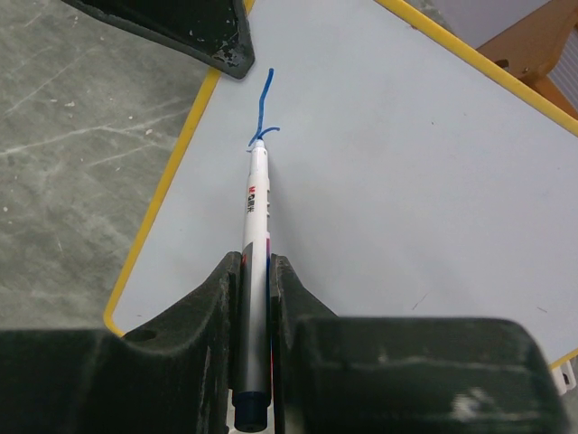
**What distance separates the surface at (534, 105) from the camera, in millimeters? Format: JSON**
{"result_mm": 194}

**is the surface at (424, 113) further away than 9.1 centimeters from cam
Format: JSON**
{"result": true}

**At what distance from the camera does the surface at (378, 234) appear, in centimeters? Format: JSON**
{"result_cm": 23.7}

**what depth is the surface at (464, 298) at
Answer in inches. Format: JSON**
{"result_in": 11.1}

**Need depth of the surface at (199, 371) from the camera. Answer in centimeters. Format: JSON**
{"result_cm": 7.4}

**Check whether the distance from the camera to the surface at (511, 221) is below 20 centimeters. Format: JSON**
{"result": false}

